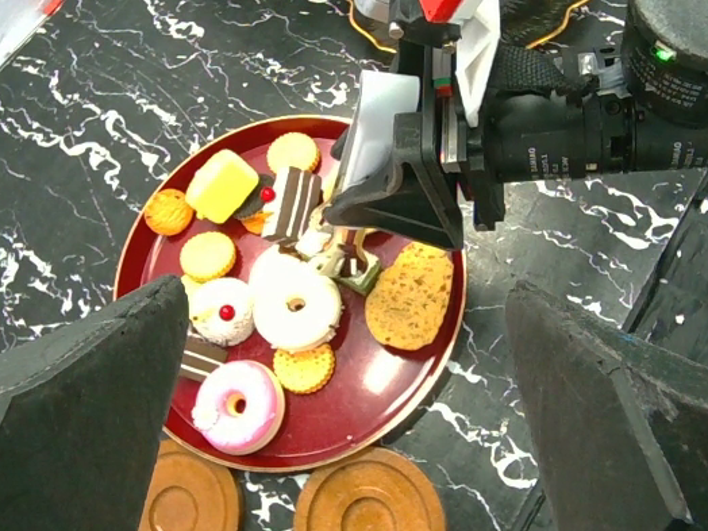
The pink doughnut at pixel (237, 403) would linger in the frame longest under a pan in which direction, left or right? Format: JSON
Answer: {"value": "left"}
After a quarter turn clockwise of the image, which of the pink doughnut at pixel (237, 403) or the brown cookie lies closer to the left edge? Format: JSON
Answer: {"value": "the pink doughnut"}
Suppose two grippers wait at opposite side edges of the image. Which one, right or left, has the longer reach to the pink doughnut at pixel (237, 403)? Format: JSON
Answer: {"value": "right"}
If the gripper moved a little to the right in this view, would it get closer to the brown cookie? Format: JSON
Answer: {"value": "yes"}
